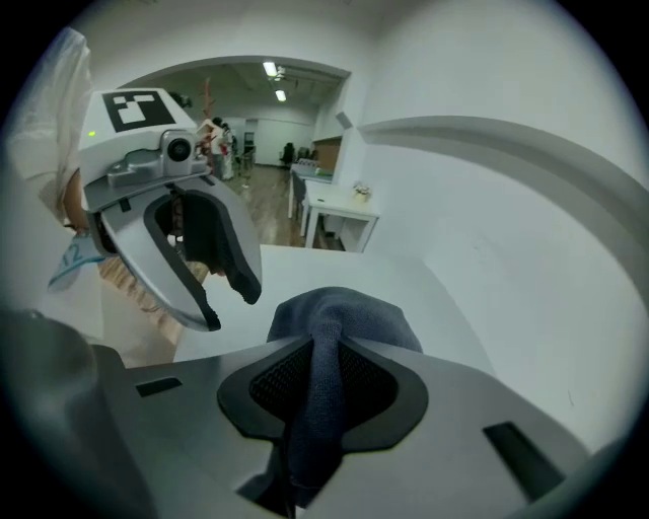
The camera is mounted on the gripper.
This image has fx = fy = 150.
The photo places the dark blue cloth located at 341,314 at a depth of 11.1 cm.
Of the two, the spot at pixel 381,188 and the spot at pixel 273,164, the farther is the spot at pixel 273,164.
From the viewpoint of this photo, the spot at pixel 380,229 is 122.1 cm away.
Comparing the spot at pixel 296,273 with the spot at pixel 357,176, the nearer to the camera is the spot at pixel 296,273.
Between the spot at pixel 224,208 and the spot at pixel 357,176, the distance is 192.1 cm.
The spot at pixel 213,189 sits 9.6 cm from the camera.
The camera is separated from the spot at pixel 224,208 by 9.5 cm.
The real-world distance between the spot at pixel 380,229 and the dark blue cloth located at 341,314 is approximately 123.2 cm.
